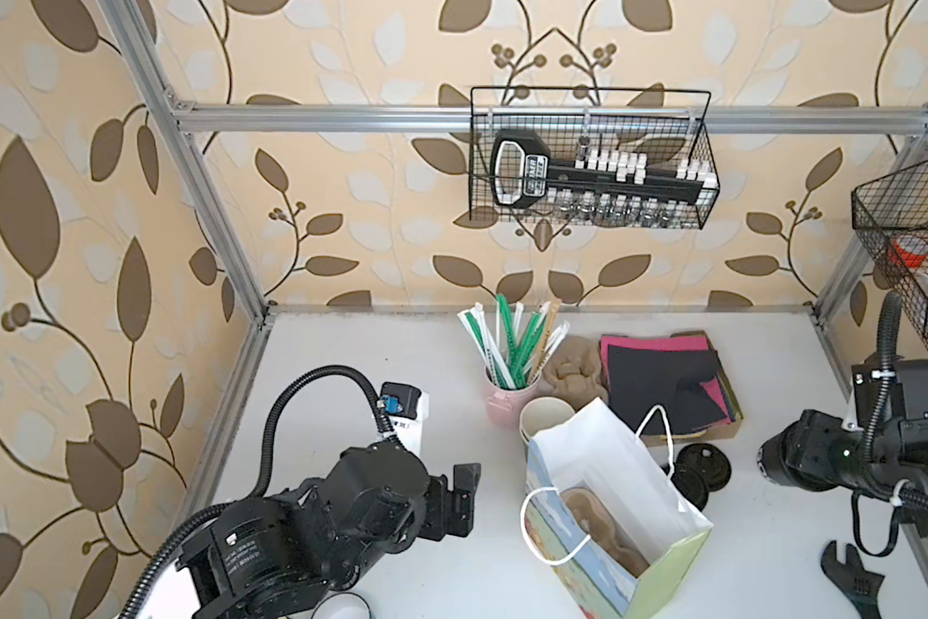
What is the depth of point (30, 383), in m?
0.688
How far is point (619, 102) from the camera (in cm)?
92.7
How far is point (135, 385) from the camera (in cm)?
87.3
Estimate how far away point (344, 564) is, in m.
0.462
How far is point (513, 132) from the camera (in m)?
0.838
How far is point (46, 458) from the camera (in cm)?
71.1
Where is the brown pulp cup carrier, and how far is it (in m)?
(595, 518), 0.905 m
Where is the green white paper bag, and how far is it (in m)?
(620, 530), 0.876 m
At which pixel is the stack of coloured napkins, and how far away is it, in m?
(657, 385), 1.019 m
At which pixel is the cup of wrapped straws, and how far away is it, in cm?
(512, 345), 99.0 cm
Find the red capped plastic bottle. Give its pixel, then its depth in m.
(908, 250), 0.889 m
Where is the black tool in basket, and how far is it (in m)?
(522, 171), 0.857 m
